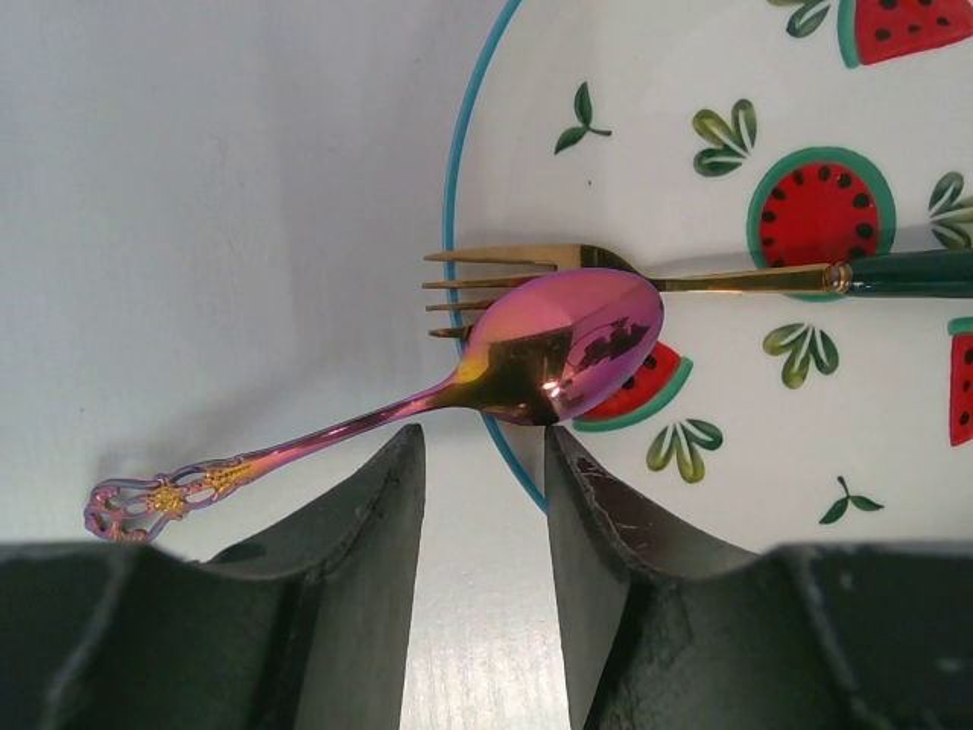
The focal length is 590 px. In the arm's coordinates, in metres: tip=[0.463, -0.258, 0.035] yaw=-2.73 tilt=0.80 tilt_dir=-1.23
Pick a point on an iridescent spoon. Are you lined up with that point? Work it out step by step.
Iridescent spoon: at (558, 342)
Going straight down, the gripper lands at: (478, 427)
Offset right in the picture: about 0.016 m
Offset up in the picture: about 0.025 m
Picture right, in the arm's axes = (cos(yaw), sin(yaw)) = (cos(-2.73), sin(-2.73)) = (-0.916, -0.400)
Picture up, in the arm's axes = (-sin(yaw), cos(yaw)) = (0.400, -0.916)
Move = offset right * picture right + offset up * picture up = 0.016 * (-0.916, -0.400) + 0.025 * (0.400, -0.916) = (-0.005, -0.029) m
Target = tip + move = (0.463, -0.258) + (-0.005, -0.029) = (0.458, -0.287) m
Distance to move = sqrt((-0.005)^2 + (-0.029)^2) = 0.029 m
Lined up (within 0.02 m)? 0.029 >= 0.02, so no
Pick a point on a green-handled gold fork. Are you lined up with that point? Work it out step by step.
Green-handled gold fork: at (940, 274)
Going straight down, the gripper lands at: (478, 427)
Offset right in the picture: about 0.118 m
Offset up in the picture: about 0.041 m
Picture right, in the arm's axes = (cos(yaw), sin(yaw)) = (cos(-2.73), sin(-2.73)) = (-0.916, -0.400)
Picture up, in the arm's axes = (-sin(yaw), cos(yaw)) = (0.400, -0.916)
Move = offset right * picture right + offset up * picture up = 0.118 * (-0.916, -0.400) + 0.041 * (0.400, -0.916) = (-0.092, -0.085) m
Target = tip + move = (0.463, -0.258) + (-0.092, -0.085) = (0.371, -0.343) m
Distance to move = sqrt((-0.092)^2 + (-0.085)^2) = 0.125 m
Lined up (within 0.02 m)? 0.125 >= 0.02, so no
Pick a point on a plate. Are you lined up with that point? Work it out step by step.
Plate: at (704, 136)
Going straight down, the gripper lands at: (478, 427)
Offset right in the picture: about 0.059 m
Offset up in the picture: about 0.078 m
Picture right, in the arm's axes = (cos(yaw), sin(yaw)) = (cos(-2.73), sin(-2.73)) = (-0.916, -0.400)
Picture up, in the arm's axes = (-sin(yaw), cos(yaw)) = (0.400, -0.916)
Move = offset right * picture right + offset up * picture up = 0.059 * (-0.916, -0.400) + 0.078 * (0.400, -0.916) = (-0.023, -0.095) m
Target = tip + move = (0.463, -0.258) + (-0.023, -0.095) = (0.440, -0.353) m
Distance to move = sqrt((-0.023)^2 + (-0.095)^2) = 0.098 m
Lined up (within 0.02 m)? 0.098 >= 0.02, so no
